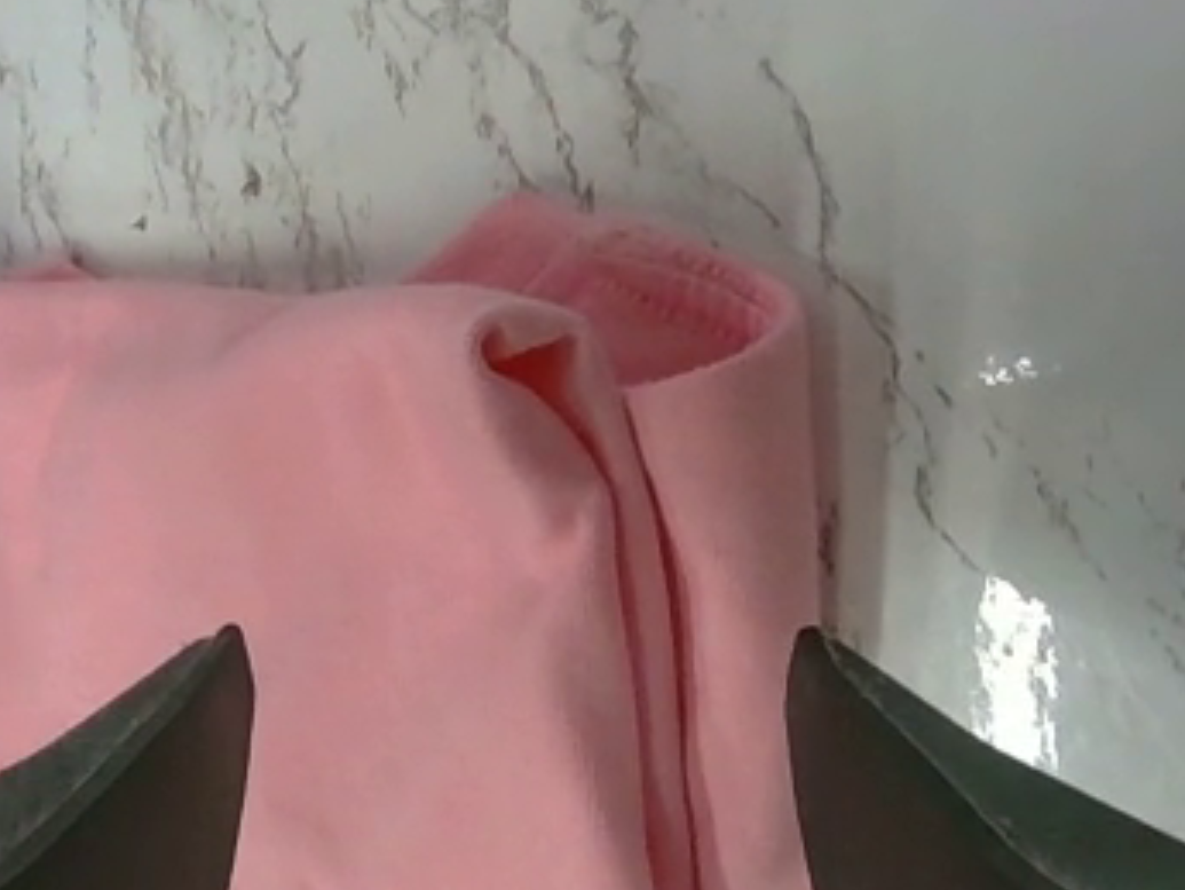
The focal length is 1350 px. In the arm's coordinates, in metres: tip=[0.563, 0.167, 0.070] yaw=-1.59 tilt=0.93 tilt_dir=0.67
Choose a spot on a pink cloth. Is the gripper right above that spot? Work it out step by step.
Pink cloth: at (496, 499)
Spot straight below the gripper: (676, 608)
Gap right in the picture ≈ -0.020 m
Gap up in the picture ≈ 0.014 m
Picture right, in the arm's axes = (cos(yaw), sin(yaw)) = (cos(-1.59), sin(-1.59)) = (-0.019, -1.000)
Picture up, in the arm's axes = (-sin(yaw), cos(yaw)) = (1.000, -0.019)
Move = gap right × picture right + gap up × picture up = -0.020 × (-0.019, -1.000) + 0.014 × (1.000, -0.019) = (0.014, 0.020) m
Goal = tip + move = (0.563, 0.167) + (0.014, 0.020) = (0.577, 0.187) m
Length of the move = √(0.014² + 0.020²) = 0.024 m
Lined up (within 0.02 m)? 0.024 ≥ 0.02, so no
